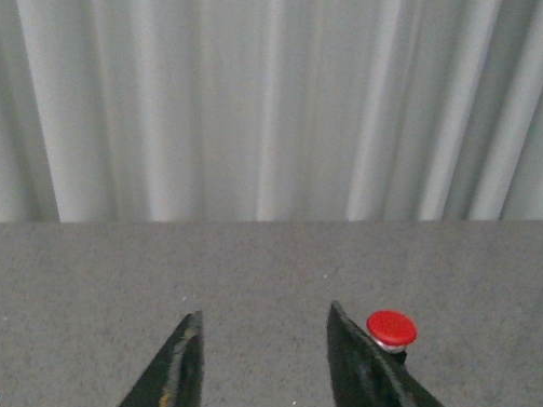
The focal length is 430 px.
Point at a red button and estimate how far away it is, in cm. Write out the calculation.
Position in the image: (390, 327)
Opposite edges: (368, 328), (416, 328)
Size in pixels = 416 − 368 = 48 px
Real size ≈ 3.7 cm
Distance from the camera = focal length × real size ÷ size in pixels = 430 × 3.7 ÷ 48 = 33.1 cm
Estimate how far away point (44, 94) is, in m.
0.556
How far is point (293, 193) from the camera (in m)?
0.645
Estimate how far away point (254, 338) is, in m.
0.436
